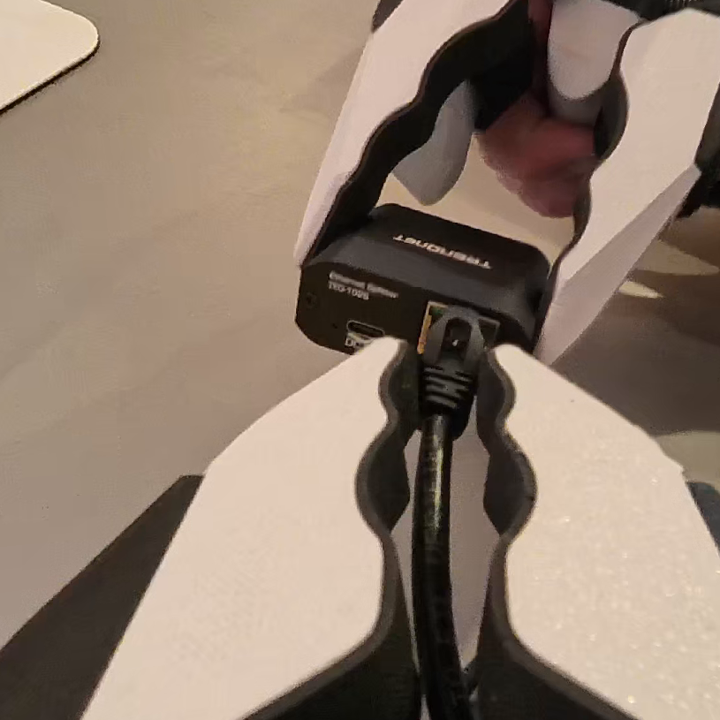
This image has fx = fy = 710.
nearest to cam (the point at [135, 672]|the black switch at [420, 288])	The point at [135, 672].
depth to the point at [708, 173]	17.9 cm.
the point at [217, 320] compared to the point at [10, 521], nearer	The point at [10, 521].
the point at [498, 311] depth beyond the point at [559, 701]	8.8 cm.
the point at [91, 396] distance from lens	28.1 cm.
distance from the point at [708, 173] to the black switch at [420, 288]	8.8 cm.
